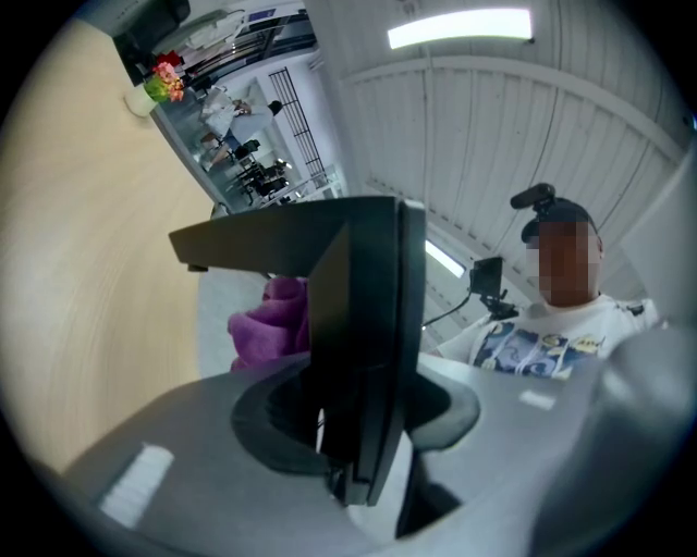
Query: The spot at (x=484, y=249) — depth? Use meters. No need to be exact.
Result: 1.67m
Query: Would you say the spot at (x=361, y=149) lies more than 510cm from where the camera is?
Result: No
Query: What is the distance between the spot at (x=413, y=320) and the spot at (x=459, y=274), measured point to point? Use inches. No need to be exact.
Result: 91in
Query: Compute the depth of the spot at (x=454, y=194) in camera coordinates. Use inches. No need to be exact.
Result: 66in
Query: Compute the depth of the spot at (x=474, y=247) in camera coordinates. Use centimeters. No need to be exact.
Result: 174cm
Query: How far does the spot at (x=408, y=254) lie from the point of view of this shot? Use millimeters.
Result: 62mm
